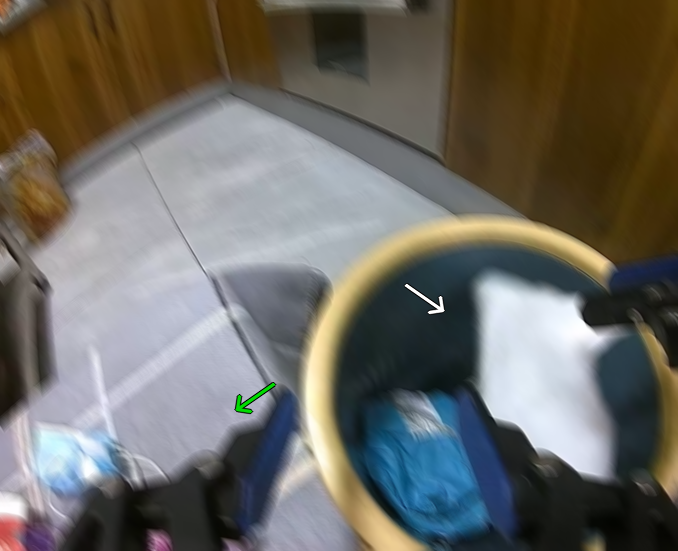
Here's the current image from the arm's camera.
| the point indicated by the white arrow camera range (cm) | 29.9 |
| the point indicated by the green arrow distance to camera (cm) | 21.1 |
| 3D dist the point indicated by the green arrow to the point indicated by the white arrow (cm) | 19.0 |
